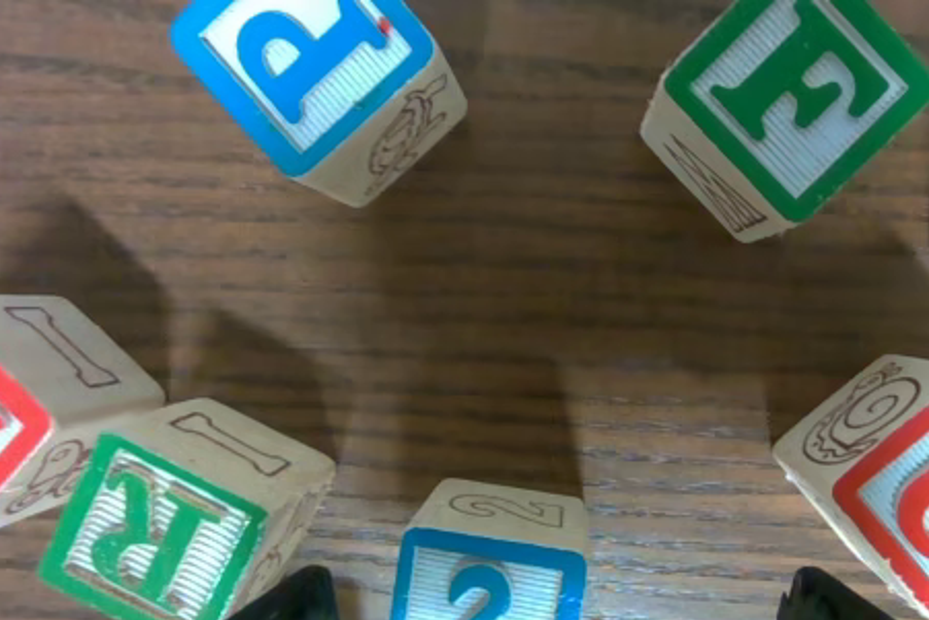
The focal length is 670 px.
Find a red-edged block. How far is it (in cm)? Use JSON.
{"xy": [11, 382], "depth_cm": 10.2}
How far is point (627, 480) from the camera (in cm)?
13.2
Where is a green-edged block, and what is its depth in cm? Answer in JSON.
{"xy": [153, 544], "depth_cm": 10.4}
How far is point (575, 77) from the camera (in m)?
0.126
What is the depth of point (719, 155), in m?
0.099
